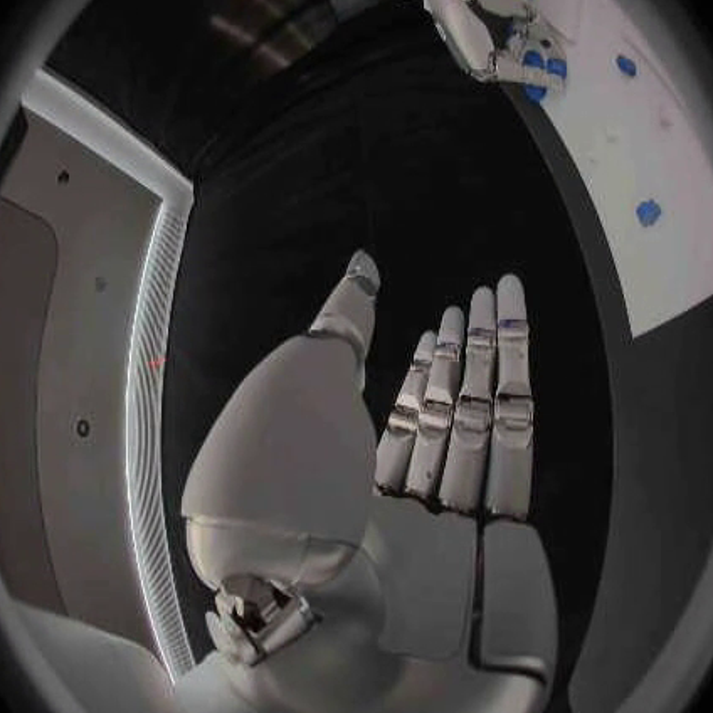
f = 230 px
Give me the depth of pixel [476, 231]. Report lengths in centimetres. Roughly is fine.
50 cm.

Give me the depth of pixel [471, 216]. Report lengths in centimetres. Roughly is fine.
51 cm.

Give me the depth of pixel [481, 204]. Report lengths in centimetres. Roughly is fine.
50 cm.

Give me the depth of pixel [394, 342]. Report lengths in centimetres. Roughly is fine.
52 cm.

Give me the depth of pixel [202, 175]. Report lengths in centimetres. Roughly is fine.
103 cm.

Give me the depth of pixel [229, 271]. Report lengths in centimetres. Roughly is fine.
80 cm.

